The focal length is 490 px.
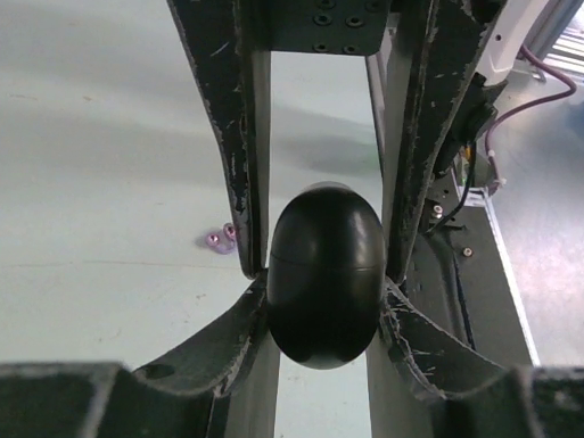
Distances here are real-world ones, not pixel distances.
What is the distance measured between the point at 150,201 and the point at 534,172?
47.5 centimetres

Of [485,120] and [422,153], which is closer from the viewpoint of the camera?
[422,153]

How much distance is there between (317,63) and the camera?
67.2 cm

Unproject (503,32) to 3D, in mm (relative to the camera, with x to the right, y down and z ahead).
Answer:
(187, -165, 416)

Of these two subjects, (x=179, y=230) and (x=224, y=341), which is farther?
(x=179, y=230)

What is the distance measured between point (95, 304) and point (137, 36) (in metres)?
0.369

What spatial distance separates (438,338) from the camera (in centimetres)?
8.9

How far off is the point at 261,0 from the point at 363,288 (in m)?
0.091

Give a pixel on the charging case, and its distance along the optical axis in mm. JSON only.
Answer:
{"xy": [326, 230], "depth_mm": 93}

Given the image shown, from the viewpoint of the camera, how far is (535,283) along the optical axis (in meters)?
0.503

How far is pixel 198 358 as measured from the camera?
0.269ft

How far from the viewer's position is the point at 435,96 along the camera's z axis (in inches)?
4.52

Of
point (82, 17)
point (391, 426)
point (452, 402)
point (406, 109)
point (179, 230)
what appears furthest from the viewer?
point (82, 17)

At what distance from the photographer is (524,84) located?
2.451 ft

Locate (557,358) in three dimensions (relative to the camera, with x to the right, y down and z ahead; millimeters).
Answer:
(256, 135, 451)

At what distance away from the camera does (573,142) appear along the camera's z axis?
0.679m

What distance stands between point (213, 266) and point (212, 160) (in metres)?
0.131

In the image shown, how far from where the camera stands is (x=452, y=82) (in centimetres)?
11.3
